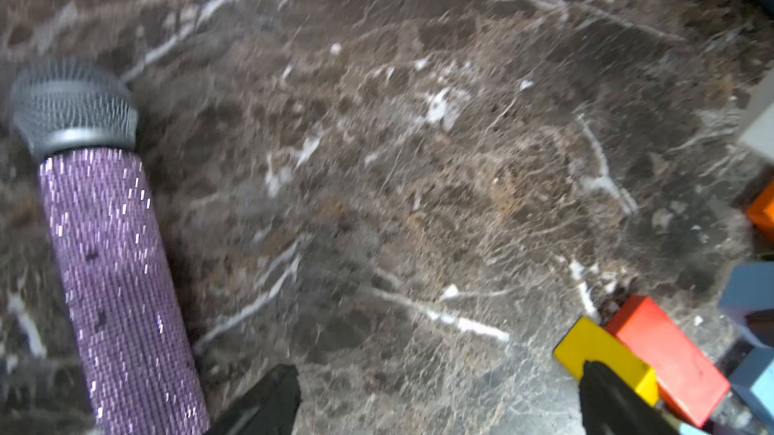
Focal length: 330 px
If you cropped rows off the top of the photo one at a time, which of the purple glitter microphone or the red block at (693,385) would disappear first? the purple glitter microphone
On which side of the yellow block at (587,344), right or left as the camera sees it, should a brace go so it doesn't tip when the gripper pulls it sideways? left
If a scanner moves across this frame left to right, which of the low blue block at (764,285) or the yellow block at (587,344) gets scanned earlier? the yellow block
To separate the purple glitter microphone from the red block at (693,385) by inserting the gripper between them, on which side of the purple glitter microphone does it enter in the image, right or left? right
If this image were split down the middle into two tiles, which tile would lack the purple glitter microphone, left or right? right
